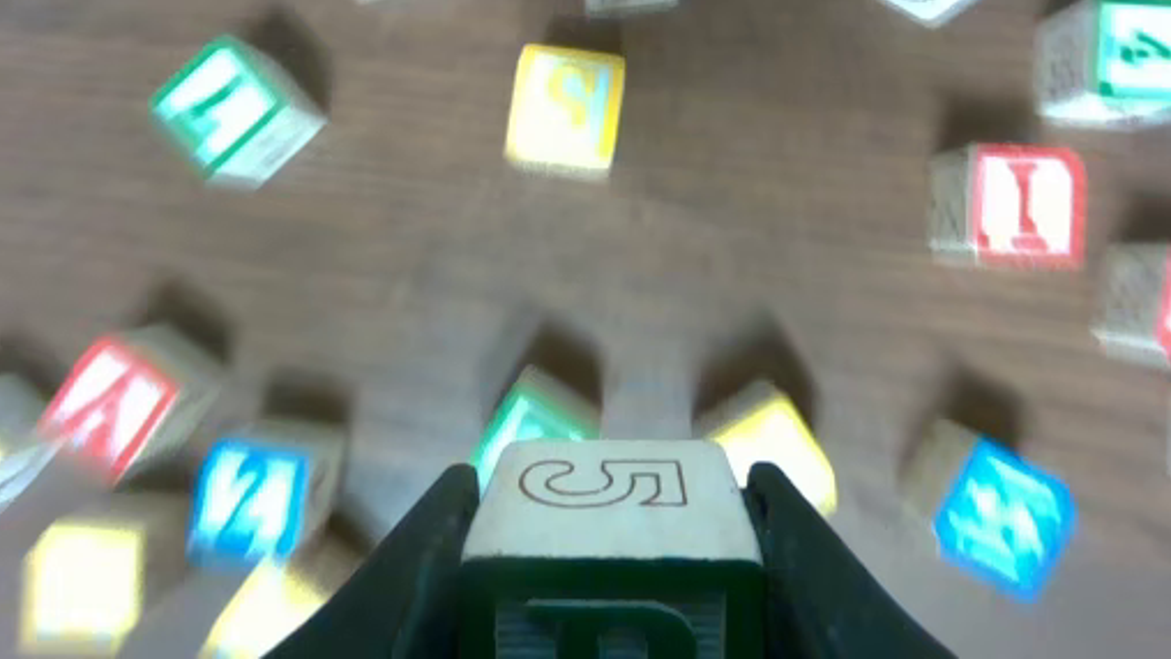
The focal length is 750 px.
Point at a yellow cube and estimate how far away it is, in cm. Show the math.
Position in the image: (757, 427)
Edge pixels: (729, 398), (823, 512)
Apparent size = √((823 − 729)² + (512 − 398)²) = 148 px
True size ≈ 4.1 cm
Distance from the camera = focal length × true size ÷ apparent size = 750 × 4.1 ÷ 148 = 20.8 cm
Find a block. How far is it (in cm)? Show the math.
Position in the image: (614, 563)
Edge pixels: (464, 549), (759, 549)
Apparent size = 759 − 464 = 295 px
True size ≈ 2.9 cm
Distance from the camera = focal length × true size ÷ apparent size = 750 × 2.9 ÷ 295 = 7.4 cm
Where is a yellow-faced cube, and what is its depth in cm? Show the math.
Position in the image: (572, 81)
Edge pixels: (556, 172), (574, 51)
Apparent size = √((574 − 556)² + (172 − 51)²) = 122 px
True size ≈ 3.5 cm
Distance from the camera = focal length × true size ÷ apparent size = 750 × 3.5 ÷ 122 = 21.5 cm
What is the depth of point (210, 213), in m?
0.25
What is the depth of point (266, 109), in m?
0.22
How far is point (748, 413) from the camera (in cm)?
21.5
